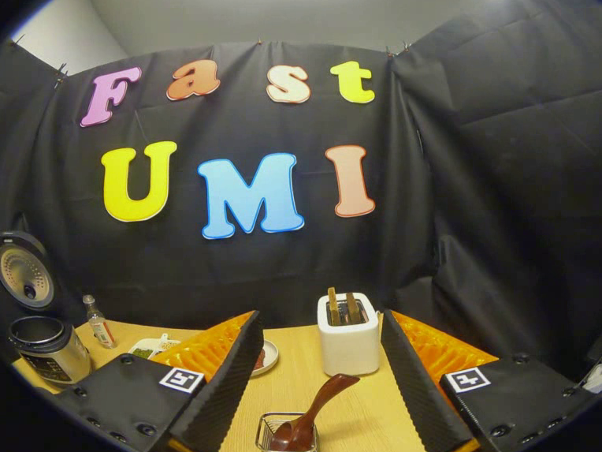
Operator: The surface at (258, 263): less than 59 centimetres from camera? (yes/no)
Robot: no
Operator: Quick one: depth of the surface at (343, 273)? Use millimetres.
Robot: 944 millimetres
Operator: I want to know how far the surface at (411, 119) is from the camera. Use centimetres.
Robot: 97.1 centimetres
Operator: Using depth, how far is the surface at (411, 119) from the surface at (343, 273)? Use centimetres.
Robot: 81.7 centimetres
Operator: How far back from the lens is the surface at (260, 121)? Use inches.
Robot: 35.9 inches
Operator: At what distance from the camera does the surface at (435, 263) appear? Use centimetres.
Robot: 91.3 centimetres
